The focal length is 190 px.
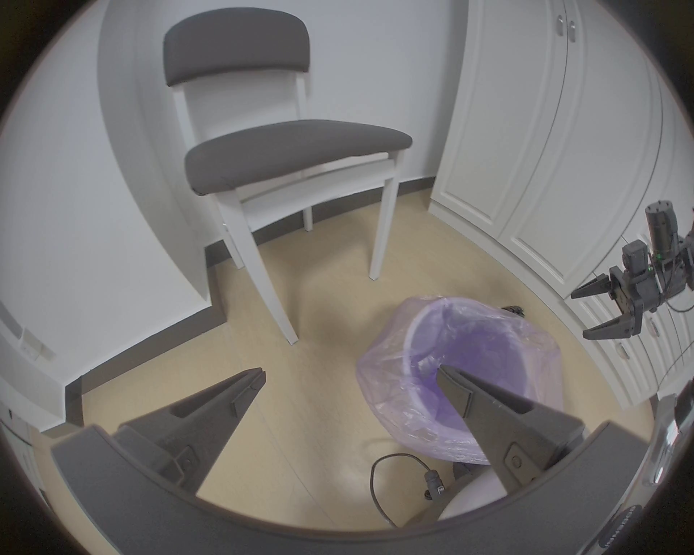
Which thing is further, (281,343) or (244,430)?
(281,343)

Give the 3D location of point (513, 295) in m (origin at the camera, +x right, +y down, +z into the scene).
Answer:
(0.688, 0.066, 0.610)

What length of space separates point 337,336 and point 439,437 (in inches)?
14.24

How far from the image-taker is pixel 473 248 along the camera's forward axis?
78.3 centimetres

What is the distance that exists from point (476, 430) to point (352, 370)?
1.395ft

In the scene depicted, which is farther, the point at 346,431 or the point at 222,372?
the point at 222,372

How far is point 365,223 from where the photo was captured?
85.7 centimetres

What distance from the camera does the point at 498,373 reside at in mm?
239

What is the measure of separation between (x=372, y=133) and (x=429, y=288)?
20.43 inches

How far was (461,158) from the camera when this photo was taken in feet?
2.152

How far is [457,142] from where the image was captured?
62.4cm

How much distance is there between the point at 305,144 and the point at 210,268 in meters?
0.597

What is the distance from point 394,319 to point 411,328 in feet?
0.111

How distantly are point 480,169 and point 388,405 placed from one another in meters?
0.901

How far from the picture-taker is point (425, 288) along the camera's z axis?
0.617 metres

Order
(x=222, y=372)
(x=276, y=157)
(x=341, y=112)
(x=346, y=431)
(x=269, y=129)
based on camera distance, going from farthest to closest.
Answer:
(x=341, y=112), (x=222, y=372), (x=346, y=431), (x=269, y=129), (x=276, y=157)

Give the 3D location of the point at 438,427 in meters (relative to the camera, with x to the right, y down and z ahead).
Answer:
(0.110, 0.177, 0.171)

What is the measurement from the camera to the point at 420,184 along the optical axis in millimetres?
1111

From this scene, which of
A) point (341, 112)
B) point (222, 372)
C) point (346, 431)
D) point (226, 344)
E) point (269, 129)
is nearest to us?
point (269, 129)

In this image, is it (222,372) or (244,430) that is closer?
(244,430)

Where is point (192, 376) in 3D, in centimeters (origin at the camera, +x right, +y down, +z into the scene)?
(-42.4, 26.9, 38.7)

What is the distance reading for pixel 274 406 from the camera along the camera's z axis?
37.3 cm

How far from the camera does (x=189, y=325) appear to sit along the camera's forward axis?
0.422 meters
